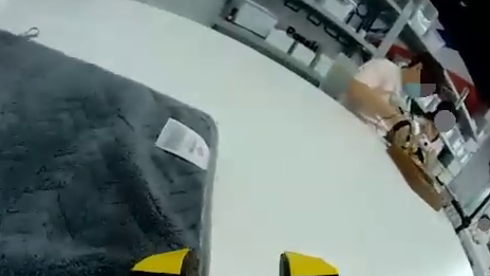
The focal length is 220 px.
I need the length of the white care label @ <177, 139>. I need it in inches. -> 1.5 inches or so.
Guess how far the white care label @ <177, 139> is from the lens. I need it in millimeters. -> The white care label @ <177, 139> sits about 161 millimeters away.
